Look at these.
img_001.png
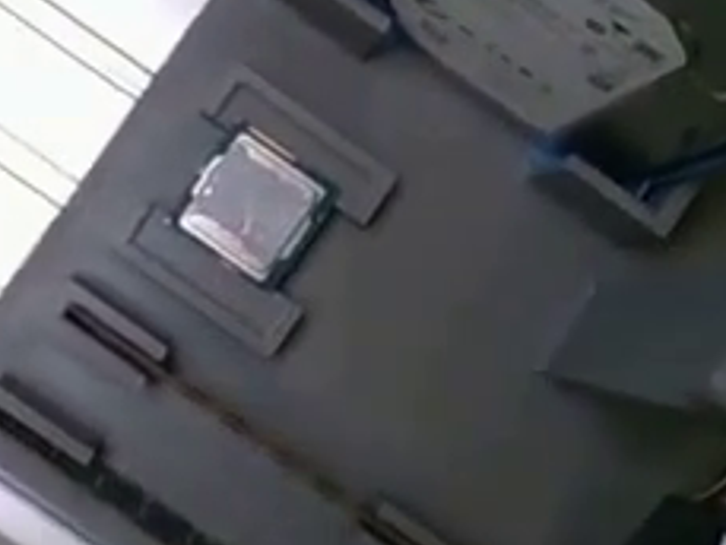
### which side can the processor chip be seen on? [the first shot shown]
Left.

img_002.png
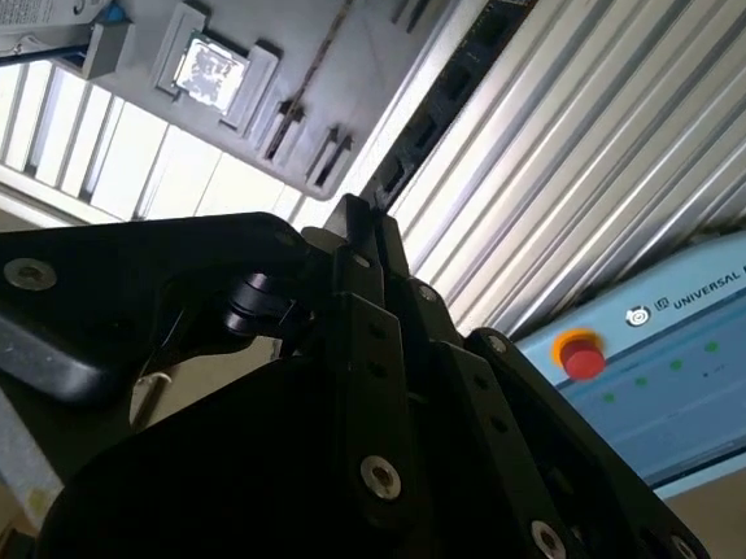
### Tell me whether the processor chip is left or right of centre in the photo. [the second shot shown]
Left.

